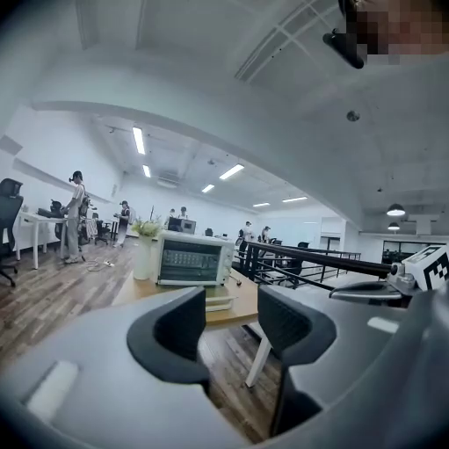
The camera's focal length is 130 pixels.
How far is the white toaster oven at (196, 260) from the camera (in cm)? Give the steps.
Actual size: about 36.9 cm
Edge pixels: (157, 257), (231, 263)
Size in pixels = sqrt((231 - 157)^2 + (263 - 257)^2) = 74 px
Depth = focal length * actual size / size in pixels = 130 * 36.9 / 74 = 64.8 cm
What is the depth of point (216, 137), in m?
1.28
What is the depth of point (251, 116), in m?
1.48
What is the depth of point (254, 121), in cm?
150.4
